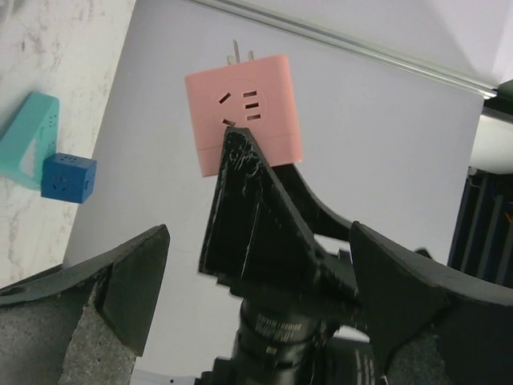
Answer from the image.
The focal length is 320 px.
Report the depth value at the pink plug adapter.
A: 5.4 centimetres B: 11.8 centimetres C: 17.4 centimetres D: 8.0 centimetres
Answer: C: 17.4 centimetres
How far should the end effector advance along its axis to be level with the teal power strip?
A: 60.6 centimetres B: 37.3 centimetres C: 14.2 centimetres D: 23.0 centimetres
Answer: D: 23.0 centimetres
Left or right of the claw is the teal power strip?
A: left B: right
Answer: A: left
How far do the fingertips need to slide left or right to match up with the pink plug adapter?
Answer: Left: 0.5 centimetres
